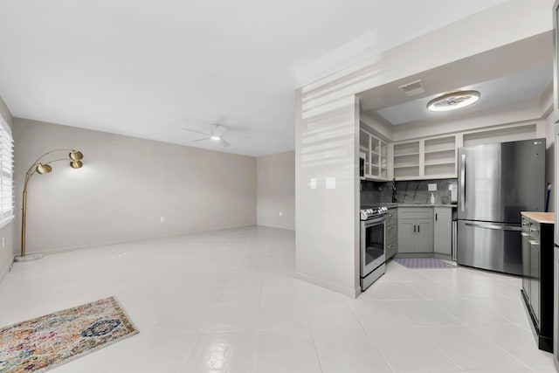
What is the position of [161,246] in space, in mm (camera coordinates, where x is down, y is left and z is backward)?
(1249, 2454, -4477)

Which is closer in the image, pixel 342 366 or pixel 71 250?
pixel 342 366

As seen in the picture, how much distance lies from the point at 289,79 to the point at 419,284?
2.92 metres

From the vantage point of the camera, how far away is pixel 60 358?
4.80ft

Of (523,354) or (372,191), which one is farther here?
(372,191)

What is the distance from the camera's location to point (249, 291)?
245cm

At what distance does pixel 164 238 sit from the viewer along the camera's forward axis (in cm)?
534

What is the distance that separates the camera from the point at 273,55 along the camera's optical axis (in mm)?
2064

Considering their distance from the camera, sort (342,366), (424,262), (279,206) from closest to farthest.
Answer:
(342,366) < (424,262) < (279,206)

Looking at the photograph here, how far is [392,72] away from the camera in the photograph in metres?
2.00

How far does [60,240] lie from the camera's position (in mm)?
4070

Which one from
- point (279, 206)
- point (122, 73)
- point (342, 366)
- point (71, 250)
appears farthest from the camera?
point (279, 206)

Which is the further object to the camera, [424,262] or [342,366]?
[424,262]

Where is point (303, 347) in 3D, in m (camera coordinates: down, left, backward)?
(1.15, -0.17, -1.55)

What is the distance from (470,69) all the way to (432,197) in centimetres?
291

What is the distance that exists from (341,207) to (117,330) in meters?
2.30

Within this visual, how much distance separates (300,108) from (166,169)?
4.26 metres

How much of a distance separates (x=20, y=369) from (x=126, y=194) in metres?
4.08

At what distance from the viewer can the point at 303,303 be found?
2.17m

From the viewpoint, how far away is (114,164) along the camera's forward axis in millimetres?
4723

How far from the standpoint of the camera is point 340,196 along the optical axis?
7.89 feet

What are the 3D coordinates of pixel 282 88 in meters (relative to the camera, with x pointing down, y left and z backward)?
(-1.24, -0.04, -2.75)

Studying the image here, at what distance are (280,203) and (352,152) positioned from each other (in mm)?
4781
